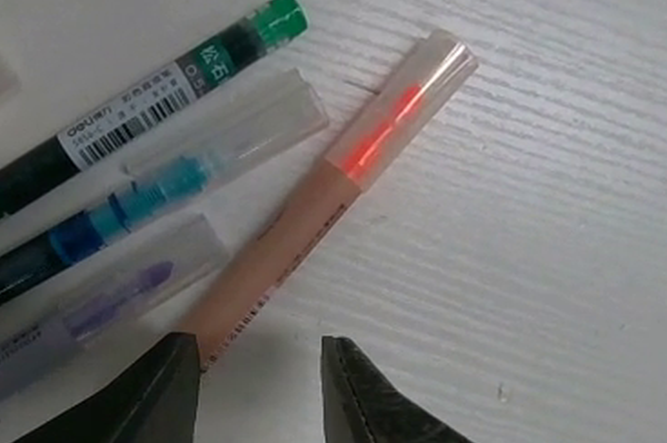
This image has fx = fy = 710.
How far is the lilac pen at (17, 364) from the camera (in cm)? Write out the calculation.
Real span ≈ 1.1 cm
Endpoints: (3, 342), (29, 383)
Span in pixels = √((29 − 3)² + (383 − 342)²) = 49 px
Depth = focal length × real span / span in pixels = 710 × 1.1 / 49 = 15.9 cm
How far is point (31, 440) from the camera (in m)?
0.090
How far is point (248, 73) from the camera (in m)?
0.158
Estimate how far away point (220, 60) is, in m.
0.152
